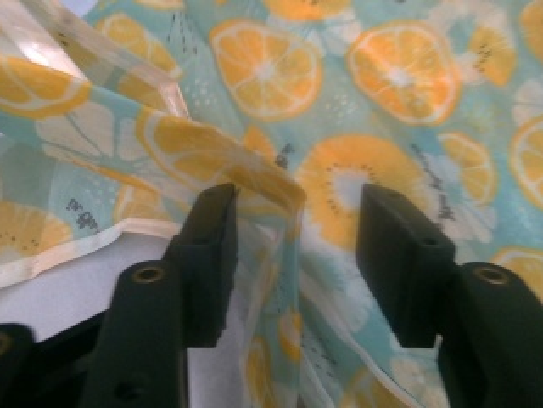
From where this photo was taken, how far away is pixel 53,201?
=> 12.6 cm
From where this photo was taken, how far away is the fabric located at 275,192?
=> 11.2 cm
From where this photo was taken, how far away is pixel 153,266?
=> 7.3 cm
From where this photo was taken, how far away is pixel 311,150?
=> 14.2 cm
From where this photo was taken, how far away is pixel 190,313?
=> 7.5 cm
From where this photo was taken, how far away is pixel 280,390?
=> 9.4 cm
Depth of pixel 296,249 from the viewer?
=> 10.0 cm
